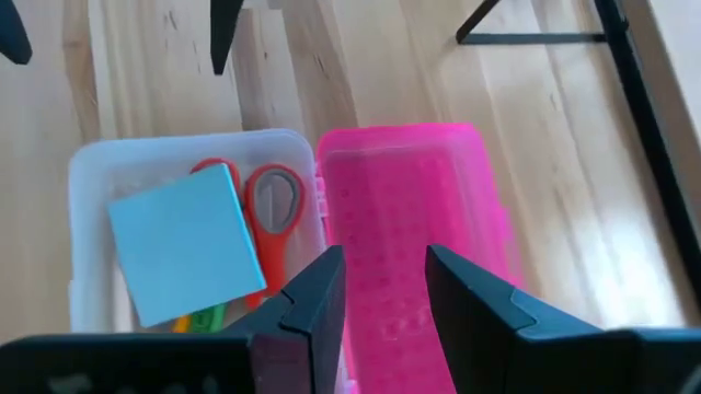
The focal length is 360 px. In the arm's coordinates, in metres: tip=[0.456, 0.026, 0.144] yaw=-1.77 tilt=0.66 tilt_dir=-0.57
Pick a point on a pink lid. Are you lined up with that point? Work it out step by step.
Pink lid: pixel (411, 208)
Where the gripper would land if lowered vertically: (312, 276)
Error right in the picture: about 0.075 m
Error up in the picture: about 0.053 m
Picture right, in the arm's axes = (cos(yaw), sin(yaw)) = (cos(-1.77), sin(-1.77)) = (-0.198, -0.980)
Picture up, in the arm's axes = (-sin(yaw), cos(yaw)) = (0.980, -0.198)
Move = error right * picture right + error up * picture up = 0.075 * (-0.198, -0.980) + 0.053 * (0.980, -0.198) = (0.037, -0.084) m
Target = tip + move = (0.456, 0.026) + (0.037, -0.084) = (0.493, -0.058) m
Length of the move = sqrt(0.037^2 + (-0.084)^2) = 0.092 m
Lined up (within 0.02 m)? 0.092 >= 0.02, so no
